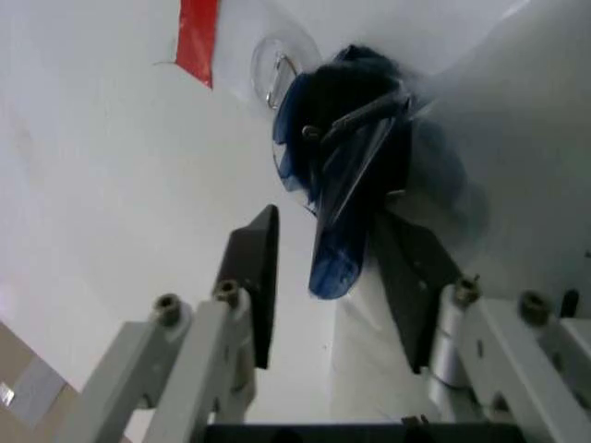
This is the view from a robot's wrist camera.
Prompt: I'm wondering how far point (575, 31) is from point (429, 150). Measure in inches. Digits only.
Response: 2.1

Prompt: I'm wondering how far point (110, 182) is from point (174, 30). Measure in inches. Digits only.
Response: 5.7

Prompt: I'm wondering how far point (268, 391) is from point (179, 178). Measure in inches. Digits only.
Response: 7.2

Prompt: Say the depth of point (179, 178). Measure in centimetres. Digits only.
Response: 22.4

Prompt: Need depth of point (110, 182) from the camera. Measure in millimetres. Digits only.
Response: 265

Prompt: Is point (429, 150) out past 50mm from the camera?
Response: yes

